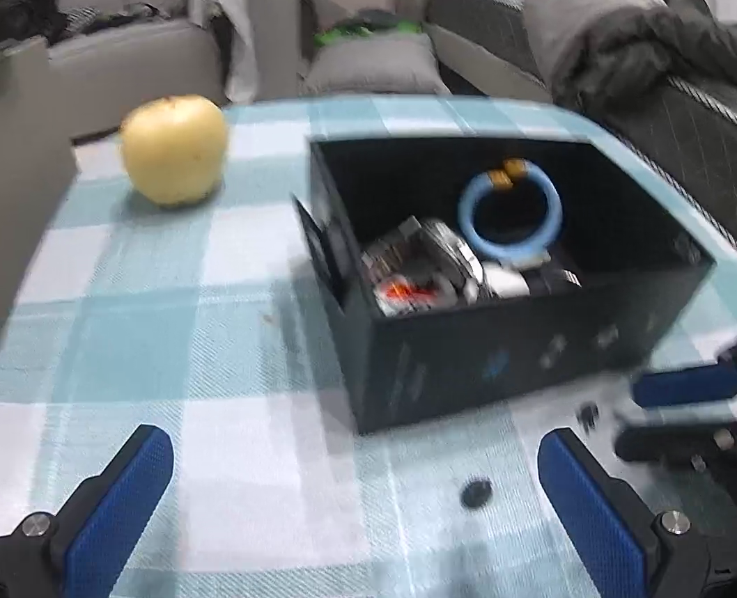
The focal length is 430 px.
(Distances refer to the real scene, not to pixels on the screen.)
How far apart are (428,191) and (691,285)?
0.15m

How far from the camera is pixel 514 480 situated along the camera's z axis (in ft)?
0.51

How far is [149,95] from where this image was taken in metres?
1.07

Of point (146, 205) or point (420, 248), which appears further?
point (146, 205)

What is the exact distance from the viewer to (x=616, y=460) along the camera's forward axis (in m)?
0.16

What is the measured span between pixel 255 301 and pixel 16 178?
0.26 metres

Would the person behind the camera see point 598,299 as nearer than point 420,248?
Yes

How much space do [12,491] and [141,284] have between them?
5.34 inches

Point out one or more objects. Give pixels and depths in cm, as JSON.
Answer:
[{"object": "yellow apple", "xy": [175, 157], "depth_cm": 23.4}]

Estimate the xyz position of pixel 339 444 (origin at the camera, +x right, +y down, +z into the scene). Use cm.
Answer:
(-1.1, 5.8, 16.4)

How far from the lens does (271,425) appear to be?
168mm

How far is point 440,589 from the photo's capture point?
0.409 feet

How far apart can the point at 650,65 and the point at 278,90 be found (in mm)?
1029

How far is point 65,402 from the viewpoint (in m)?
0.16

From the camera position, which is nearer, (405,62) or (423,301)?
(423,301)

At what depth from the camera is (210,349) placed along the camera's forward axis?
0.633 ft

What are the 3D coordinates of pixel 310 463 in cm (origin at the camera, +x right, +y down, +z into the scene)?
(-2.2, 6.4, 15.7)

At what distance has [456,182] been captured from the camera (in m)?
0.23
